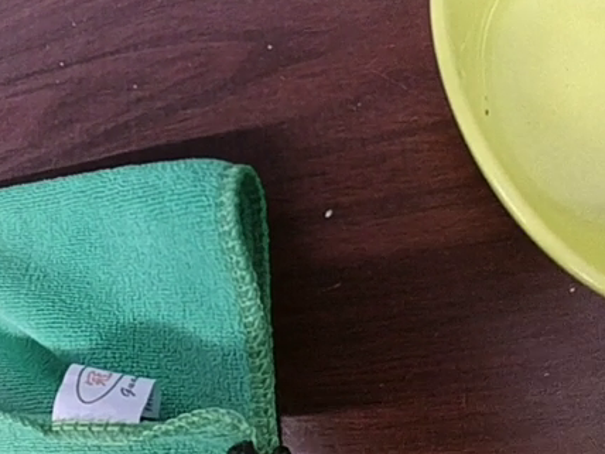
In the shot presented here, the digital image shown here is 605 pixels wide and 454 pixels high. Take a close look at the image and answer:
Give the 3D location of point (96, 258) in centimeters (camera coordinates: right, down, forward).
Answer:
(-6.3, 1.0, 13.8)

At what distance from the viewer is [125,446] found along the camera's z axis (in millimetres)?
120

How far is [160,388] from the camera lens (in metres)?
0.133

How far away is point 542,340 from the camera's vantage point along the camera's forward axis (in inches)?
4.87

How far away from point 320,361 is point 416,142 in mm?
68

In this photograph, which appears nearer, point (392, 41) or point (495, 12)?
point (495, 12)

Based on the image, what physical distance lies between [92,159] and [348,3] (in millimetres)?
99

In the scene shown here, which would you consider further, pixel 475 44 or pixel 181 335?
pixel 181 335

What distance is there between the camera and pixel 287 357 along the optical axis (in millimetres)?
135

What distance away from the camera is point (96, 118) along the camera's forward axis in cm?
15.1

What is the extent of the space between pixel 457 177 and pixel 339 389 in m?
0.068

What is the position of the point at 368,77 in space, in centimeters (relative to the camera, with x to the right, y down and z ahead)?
(2.0, -4.4, 13.6)

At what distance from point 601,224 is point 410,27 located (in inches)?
3.12

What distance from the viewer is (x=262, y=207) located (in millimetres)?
132

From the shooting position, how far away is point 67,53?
6.11 inches

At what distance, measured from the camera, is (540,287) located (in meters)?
0.125

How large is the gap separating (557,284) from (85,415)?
143mm

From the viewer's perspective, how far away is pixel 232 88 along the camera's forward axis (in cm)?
14.3

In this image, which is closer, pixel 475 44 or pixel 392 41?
pixel 475 44

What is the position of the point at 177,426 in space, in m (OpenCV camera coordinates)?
(-0.032, 0.053, 0.116)

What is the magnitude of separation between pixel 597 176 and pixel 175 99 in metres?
0.129
